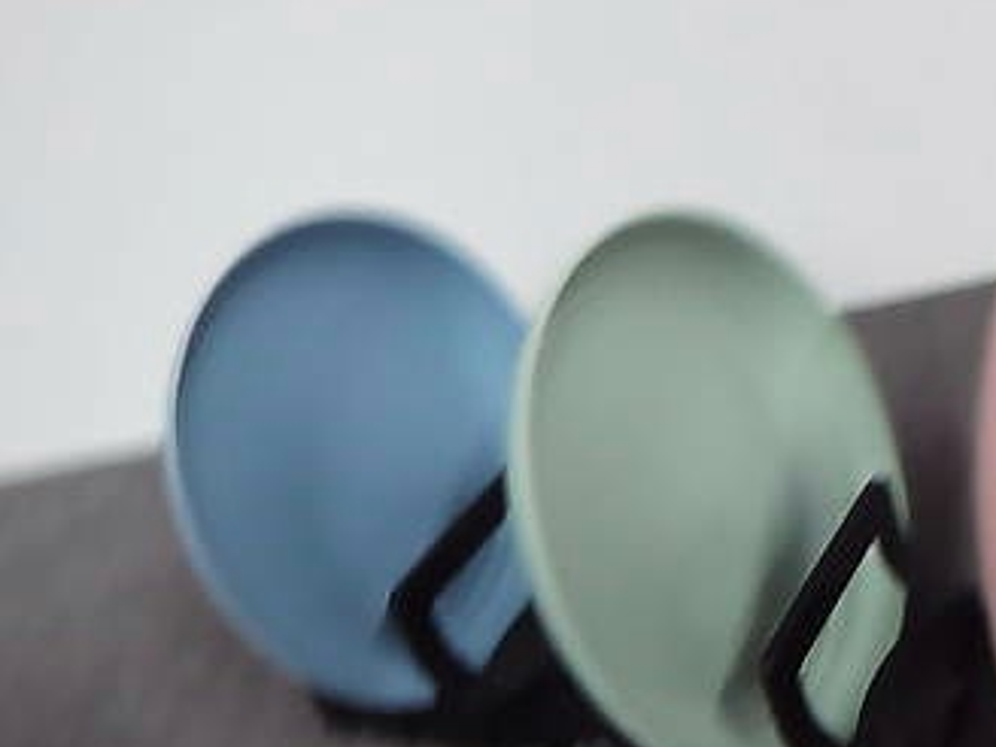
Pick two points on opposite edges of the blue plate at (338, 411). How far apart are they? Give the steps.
True span ≈ 18.0 cm
Edges: (267, 654), (397, 224)
Span in the image = √((397 - 267)² + (654 - 224)²) = 449 px
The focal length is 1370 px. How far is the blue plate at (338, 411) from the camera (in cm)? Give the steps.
Depth = focal length · true span / span in the image = 1370 · 18.0 / 449 = 54.9 cm
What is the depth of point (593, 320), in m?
0.448
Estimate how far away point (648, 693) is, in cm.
42.6
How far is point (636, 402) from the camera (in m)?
0.464
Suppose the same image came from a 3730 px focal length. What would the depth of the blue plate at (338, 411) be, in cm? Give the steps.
Depth = focal length · true span / span in the image = 3730 · 18.0 / 449 = 149.5 cm
